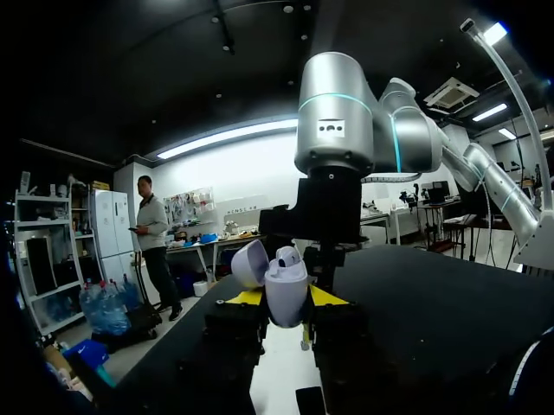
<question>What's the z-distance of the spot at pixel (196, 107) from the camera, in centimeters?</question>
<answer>I'd say 264.2 centimeters.</answer>
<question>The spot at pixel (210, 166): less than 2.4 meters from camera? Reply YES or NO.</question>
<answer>NO.</answer>
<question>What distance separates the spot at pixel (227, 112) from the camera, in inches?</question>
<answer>About 107.7 inches.</answer>
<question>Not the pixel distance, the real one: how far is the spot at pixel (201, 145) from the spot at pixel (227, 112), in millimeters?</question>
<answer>753 millimeters</answer>
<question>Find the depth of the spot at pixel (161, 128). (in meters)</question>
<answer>2.639 meters.</answer>
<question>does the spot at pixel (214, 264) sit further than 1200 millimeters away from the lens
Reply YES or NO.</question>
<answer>YES.</answer>
